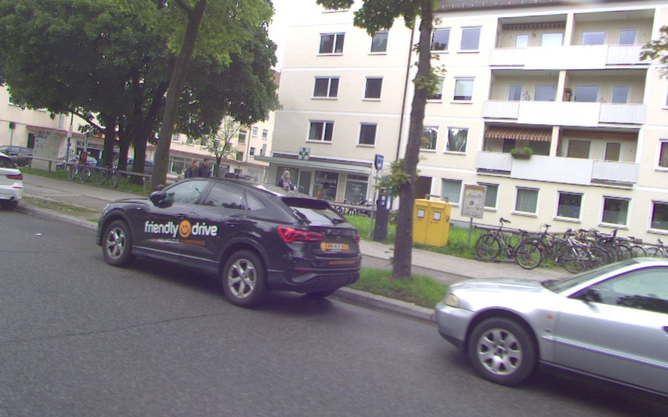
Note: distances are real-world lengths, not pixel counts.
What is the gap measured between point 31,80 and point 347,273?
2186cm

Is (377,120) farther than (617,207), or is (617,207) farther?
(377,120)

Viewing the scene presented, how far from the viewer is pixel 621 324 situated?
4.30 meters

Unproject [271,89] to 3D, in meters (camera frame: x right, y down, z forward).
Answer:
(-3.26, -6.07, 26.95)

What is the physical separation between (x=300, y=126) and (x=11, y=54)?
17.4 m

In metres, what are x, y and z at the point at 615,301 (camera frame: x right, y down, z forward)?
(2.45, 0.78, 4.31)

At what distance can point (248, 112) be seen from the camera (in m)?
23.0

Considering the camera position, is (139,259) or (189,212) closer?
(189,212)

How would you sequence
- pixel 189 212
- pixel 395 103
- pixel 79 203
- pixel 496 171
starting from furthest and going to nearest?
pixel 395 103, pixel 496 171, pixel 79 203, pixel 189 212

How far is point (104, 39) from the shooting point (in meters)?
19.4

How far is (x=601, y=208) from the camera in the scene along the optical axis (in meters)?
25.3

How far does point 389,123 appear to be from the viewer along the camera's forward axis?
3211 centimetres

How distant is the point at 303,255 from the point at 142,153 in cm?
2057

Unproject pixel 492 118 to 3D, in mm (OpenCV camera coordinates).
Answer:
(9050, -4941, 28470)

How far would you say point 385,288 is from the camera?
8132mm

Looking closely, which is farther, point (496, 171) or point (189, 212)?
point (496, 171)

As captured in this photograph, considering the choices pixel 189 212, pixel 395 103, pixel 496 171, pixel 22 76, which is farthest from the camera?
pixel 395 103

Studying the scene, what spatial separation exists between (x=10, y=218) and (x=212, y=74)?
12.4 meters

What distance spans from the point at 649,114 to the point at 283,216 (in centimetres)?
2451

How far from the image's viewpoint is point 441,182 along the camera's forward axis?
98.8ft

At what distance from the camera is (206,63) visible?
64.7 feet

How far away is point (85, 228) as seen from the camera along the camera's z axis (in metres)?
12.0

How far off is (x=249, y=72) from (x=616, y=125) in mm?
18201
